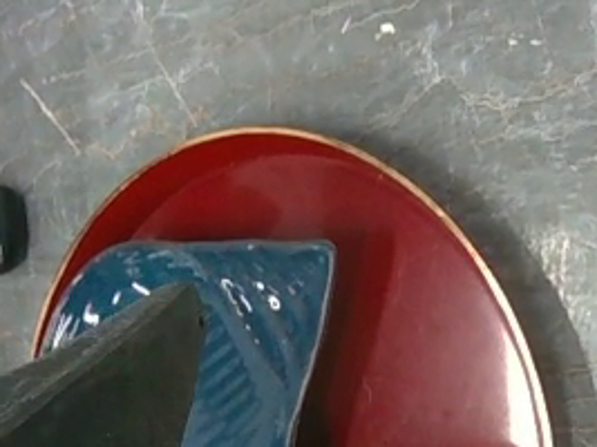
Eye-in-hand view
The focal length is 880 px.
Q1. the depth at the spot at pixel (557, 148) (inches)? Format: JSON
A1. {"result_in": 13.8}

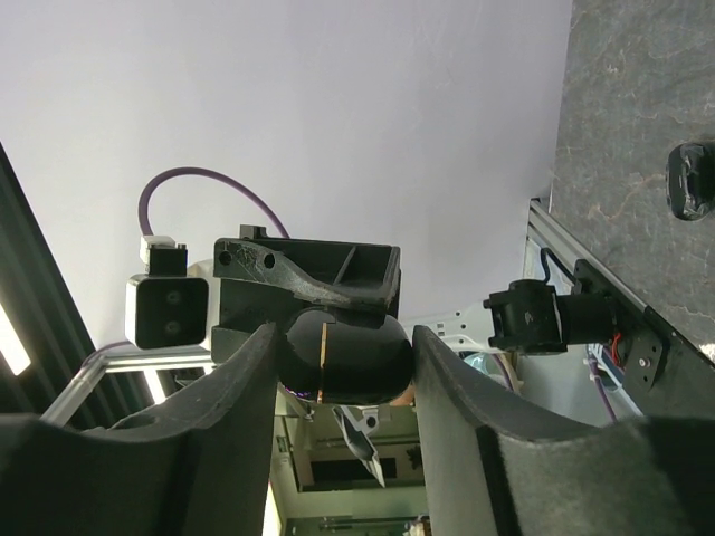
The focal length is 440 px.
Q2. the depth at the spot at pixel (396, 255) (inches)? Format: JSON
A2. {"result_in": 8.7}

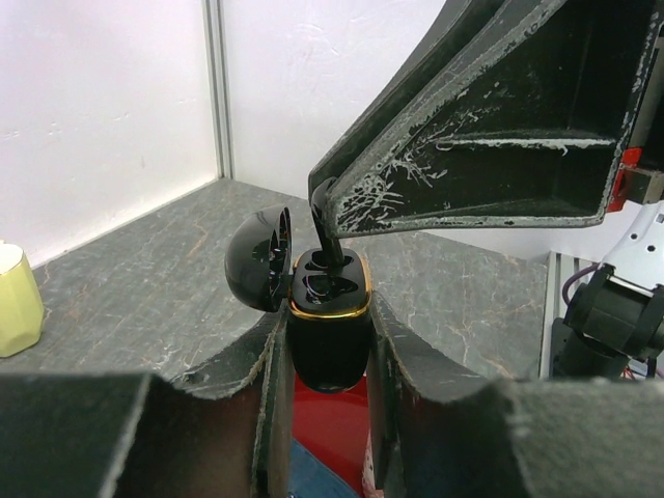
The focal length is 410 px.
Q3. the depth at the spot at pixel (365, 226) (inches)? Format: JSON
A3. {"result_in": 4.5}

